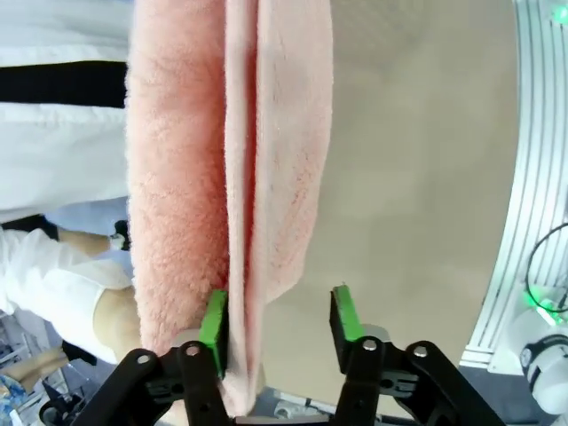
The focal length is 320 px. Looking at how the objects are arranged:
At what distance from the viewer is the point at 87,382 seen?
2.538m

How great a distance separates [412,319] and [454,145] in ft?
1.004

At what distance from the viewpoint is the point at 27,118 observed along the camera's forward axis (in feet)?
0.998

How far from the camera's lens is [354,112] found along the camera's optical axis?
0.490 metres

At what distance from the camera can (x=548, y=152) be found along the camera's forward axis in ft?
1.625

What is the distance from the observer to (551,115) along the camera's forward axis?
1.563ft

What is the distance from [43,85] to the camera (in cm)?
31.5

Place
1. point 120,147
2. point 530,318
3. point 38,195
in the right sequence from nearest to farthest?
1. point 38,195
2. point 120,147
3. point 530,318

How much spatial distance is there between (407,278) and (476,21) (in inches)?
17.77

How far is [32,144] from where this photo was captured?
0.325m

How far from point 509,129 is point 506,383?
1848 millimetres

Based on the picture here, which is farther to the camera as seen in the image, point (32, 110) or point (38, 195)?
point (38, 195)

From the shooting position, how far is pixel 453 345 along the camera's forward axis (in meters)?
0.504

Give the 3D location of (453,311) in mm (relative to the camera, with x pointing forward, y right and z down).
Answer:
(495, 300, 164)

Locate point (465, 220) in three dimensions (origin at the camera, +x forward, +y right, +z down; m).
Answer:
(0.463, 0.295, 0.005)

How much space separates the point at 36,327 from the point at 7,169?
12.353 ft
